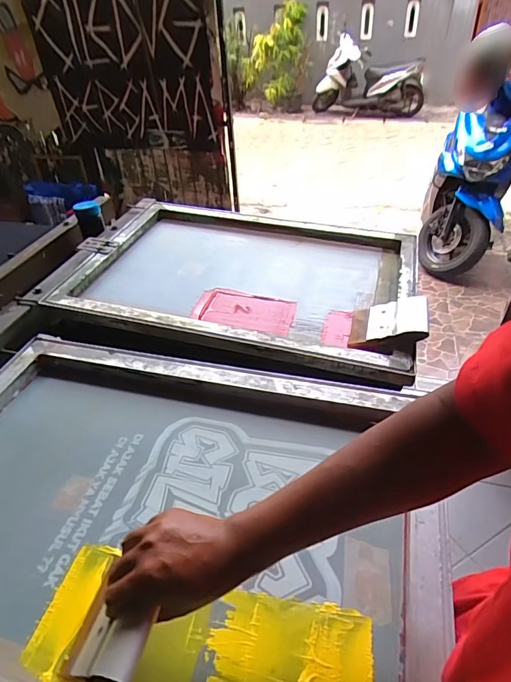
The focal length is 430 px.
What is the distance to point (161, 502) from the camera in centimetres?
53.3

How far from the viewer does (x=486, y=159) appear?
2.221m

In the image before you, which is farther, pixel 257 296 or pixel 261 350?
pixel 257 296

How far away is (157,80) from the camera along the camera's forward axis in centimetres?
251.6

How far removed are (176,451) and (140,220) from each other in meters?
0.640

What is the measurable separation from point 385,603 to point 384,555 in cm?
4.9

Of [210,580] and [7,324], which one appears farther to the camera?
[7,324]

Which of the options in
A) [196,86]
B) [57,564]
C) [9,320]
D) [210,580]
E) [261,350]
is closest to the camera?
[210,580]

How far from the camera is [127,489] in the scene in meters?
0.546

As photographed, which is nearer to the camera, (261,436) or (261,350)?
(261,436)

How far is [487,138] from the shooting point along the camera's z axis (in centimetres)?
223.5

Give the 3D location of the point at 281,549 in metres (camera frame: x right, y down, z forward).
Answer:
(0.022, 0.182, 0.376)

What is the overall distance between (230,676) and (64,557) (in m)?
0.223

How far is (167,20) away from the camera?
224.1 cm

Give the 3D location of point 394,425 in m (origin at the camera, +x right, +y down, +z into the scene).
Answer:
(0.119, 0.072, 0.371)

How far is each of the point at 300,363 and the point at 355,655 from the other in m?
0.382

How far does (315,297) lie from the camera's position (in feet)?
2.760

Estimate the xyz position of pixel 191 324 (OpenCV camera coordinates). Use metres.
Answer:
(-0.109, -0.027, 0.738)

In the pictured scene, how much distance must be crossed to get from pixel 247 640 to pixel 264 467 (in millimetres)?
191

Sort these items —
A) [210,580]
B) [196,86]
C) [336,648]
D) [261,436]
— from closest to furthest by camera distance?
1. [210,580]
2. [336,648]
3. [261,436]
4. [196,86]

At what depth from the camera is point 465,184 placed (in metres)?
2.340

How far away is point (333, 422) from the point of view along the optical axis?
60.3 centimetres

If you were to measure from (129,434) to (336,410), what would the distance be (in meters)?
0.300
